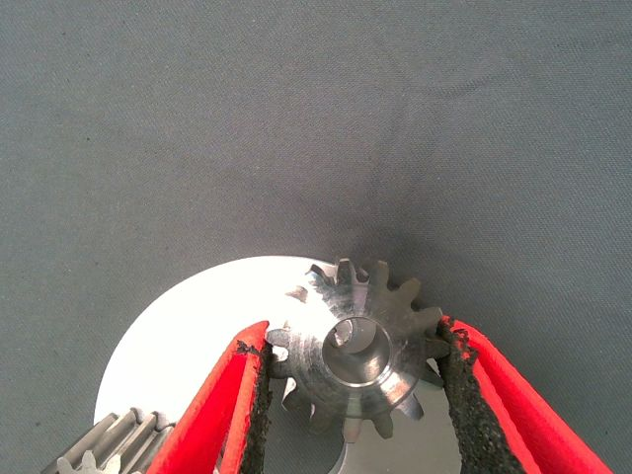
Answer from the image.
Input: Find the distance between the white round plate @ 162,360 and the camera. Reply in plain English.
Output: It's roughly 14 cm from the lens.
